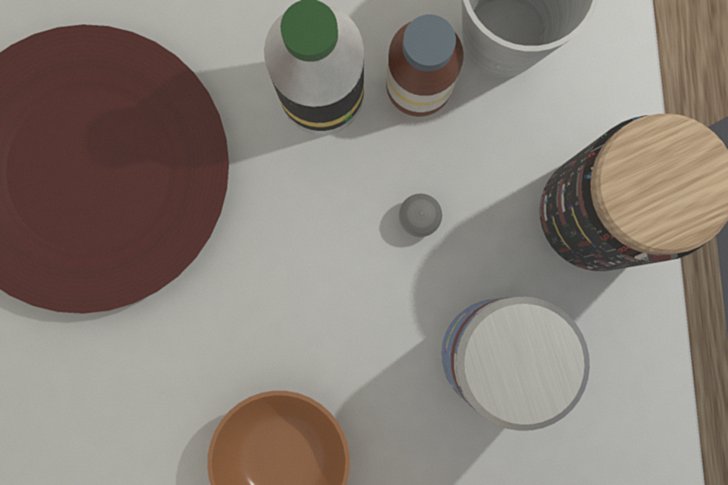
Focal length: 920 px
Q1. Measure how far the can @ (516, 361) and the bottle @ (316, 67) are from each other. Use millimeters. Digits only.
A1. 195

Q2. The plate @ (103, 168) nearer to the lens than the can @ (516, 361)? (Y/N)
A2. N

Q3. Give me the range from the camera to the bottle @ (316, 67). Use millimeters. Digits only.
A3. 499

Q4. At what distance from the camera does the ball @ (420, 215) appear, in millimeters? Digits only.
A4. 592

